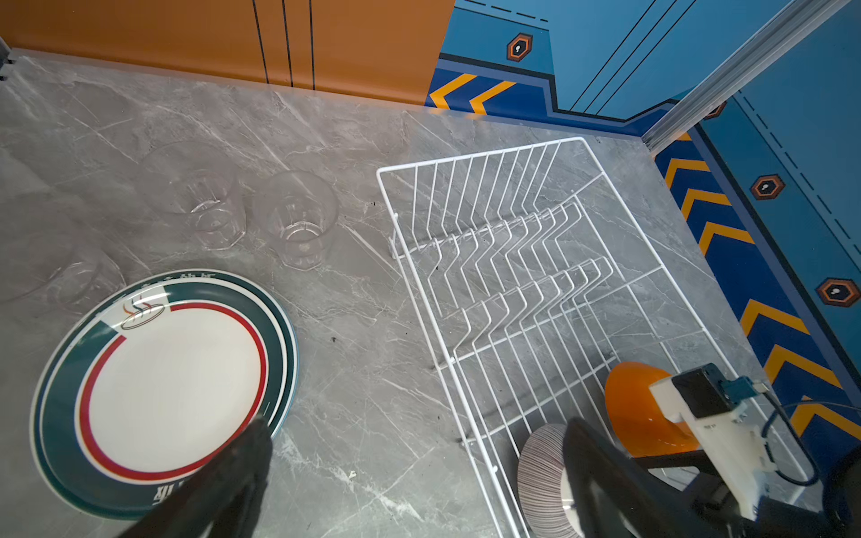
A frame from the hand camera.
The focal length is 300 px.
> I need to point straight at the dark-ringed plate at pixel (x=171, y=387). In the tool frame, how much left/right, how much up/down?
Go 22.7 cm to the left and 13.3 cm down.
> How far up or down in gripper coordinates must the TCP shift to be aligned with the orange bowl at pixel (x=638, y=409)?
The gripper's vertical error to the orange bowl at pixel (x=638, y=409), expressed in its own frame, is 21.6 cm down.
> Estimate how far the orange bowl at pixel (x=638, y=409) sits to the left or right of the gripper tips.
26.2 cm to the right, approximately.
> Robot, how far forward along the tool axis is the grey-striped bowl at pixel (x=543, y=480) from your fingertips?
About 11.8 cm.
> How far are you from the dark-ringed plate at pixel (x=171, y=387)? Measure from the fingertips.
Close to 30.0 cm.
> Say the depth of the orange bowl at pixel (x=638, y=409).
Depth: 35.6 cm.
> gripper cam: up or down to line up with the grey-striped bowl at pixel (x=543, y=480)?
Down, in the camera frame.
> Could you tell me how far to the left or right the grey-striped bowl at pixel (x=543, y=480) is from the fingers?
Best guess: 12.8 cm to the right.
